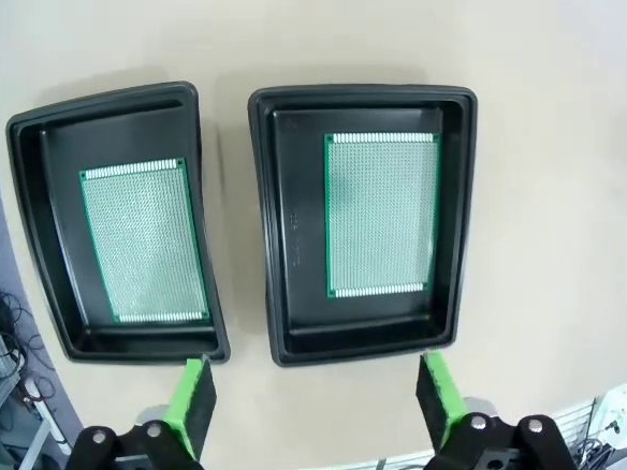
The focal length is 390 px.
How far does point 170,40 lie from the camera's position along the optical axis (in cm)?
21.5

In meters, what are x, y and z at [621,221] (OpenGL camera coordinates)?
(0.305, 0.016, -0.299)

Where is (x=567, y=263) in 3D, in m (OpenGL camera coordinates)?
(0.235, -0.025, -0.305)

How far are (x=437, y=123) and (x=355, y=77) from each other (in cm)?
6.3

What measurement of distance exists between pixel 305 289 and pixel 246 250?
0.172ft

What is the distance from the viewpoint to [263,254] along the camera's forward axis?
0.271 meters

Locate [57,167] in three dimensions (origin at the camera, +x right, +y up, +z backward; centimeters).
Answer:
(-18.2, 4.9, -23.1)

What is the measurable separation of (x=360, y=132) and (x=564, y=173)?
0.594ft

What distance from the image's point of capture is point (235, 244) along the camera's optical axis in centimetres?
26.6

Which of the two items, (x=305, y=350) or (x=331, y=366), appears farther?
(x=331, y=366)

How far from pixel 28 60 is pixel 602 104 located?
45.7 cm

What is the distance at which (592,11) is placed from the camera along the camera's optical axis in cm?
22.7

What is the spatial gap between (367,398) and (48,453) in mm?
2154

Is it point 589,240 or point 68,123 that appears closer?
point 68,123

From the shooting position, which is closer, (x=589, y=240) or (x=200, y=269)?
(x=200, y=269)

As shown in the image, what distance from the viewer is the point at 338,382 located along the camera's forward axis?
1.044 feet

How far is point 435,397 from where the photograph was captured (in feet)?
0.367

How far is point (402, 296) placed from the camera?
0.294 meters

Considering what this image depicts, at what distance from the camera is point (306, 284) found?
11.10 inches

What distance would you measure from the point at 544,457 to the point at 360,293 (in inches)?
8.56

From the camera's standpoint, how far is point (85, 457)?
84 mm
